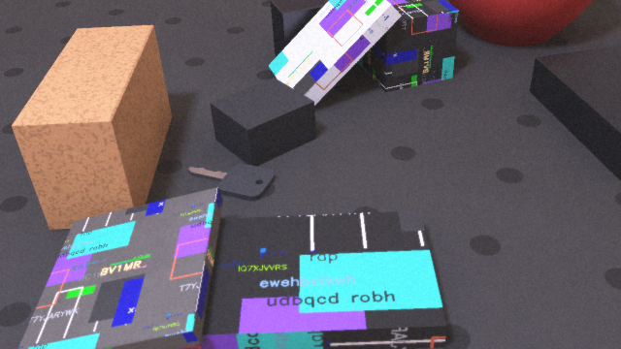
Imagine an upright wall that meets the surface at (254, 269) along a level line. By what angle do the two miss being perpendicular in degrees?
0 degrees

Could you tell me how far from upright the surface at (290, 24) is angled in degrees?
0 degrees

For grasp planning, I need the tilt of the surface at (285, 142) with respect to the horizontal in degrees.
90 degrees

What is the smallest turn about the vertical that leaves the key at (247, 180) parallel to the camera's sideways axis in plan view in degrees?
22 degrees

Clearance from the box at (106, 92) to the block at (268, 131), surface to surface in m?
0.029 m

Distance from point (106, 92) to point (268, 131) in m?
0.086 m

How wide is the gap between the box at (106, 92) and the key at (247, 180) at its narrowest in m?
0.018 m

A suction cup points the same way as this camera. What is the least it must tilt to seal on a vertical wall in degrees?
36 degrees

